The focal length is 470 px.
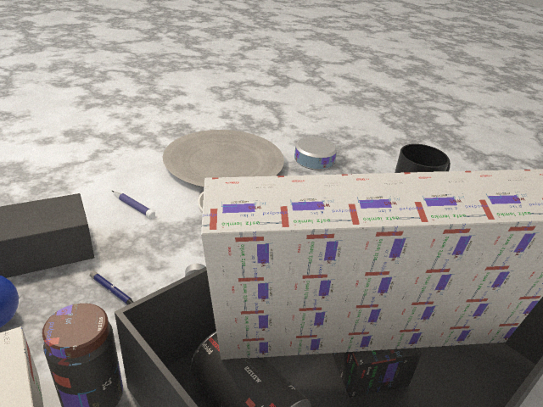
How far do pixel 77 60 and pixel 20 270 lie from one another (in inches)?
34.44

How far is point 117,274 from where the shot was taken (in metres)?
0.65

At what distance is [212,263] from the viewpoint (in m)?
0.35

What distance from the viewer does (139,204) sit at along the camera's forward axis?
0.77m

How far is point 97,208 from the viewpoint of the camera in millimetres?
774

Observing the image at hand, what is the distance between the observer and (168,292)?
0.47 metres

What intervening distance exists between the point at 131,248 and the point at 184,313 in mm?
228

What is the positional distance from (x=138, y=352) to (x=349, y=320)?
0.638 ft

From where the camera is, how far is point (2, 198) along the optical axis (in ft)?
2.55

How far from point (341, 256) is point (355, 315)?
94 millimetres

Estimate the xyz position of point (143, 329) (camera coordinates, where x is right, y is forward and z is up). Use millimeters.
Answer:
(-128, 476, -127)

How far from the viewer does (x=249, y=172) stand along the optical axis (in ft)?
2.93

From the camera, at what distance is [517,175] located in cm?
36.9

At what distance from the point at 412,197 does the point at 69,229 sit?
47.2 centimetres

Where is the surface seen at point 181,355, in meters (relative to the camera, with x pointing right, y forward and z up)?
(-0.104, 0.541, -0.175)

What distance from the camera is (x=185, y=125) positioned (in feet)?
3.43

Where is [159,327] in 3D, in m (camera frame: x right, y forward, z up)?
(-0.116, 0.492, -0.130)
